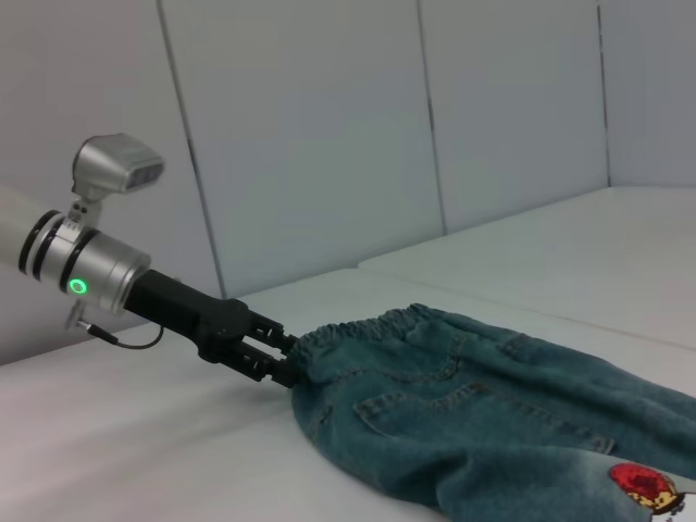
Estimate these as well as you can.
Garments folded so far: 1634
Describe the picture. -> A robot arm's black gripper is at the waistband of a blue denim garment lying on a white surface, with pale panels behind.
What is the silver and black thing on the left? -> It is a robot arm with a gripper and a camera mounted on it.
From the camera, how far is the surface at <552, 420> in centimeters? Roughly is fine. -> around 43 centimetres
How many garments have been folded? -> 1634 garments
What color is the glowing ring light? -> Green
checking depth order, the surface at <619, 413> or the shorts near <468, 402> nearer the camera? -> the surface at <619, 413>
Which one is closer up, the surface at <285, 504> or the surface at <59, 65>? -> the surface at <285, 504>
